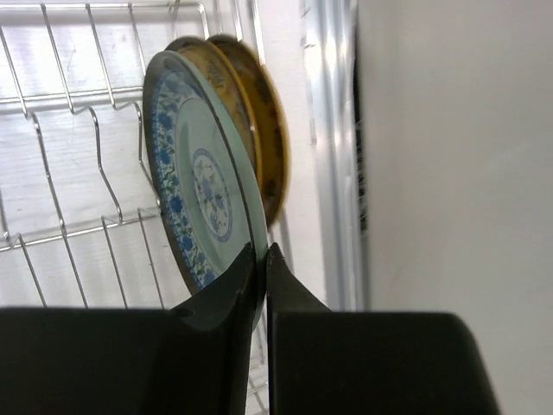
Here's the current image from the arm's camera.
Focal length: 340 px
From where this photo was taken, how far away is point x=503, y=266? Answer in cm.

30.4 centimeters

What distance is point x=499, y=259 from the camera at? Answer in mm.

306 millimeters

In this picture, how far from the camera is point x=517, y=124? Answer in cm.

26.9 centimeters

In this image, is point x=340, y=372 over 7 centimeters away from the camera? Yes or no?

no

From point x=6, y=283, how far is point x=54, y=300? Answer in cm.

3.9 centimeters

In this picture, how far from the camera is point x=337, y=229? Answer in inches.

17.3 inches

